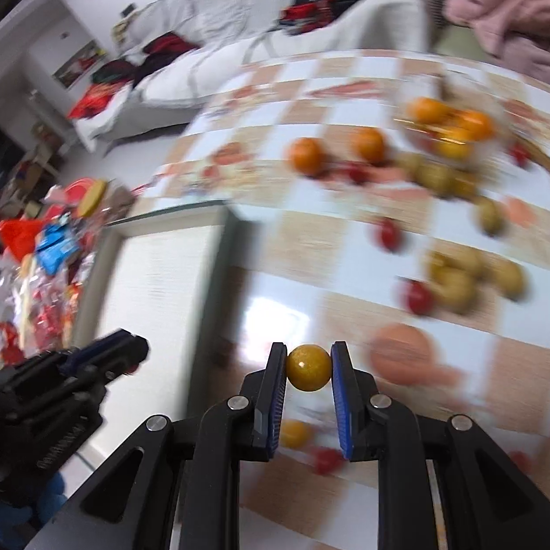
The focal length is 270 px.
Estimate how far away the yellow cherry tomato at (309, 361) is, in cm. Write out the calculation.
Real size: about 2.1 cm
Edges: (309, 344), (309, 392)
Size in the image = 392 - 344 = 48 px
Depth = focal length * real size / size in the image = 270 * 2.1 / 48 = 11.8 cm
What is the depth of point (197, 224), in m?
0.262
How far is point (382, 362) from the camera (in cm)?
17.2
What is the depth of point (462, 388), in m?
0.149
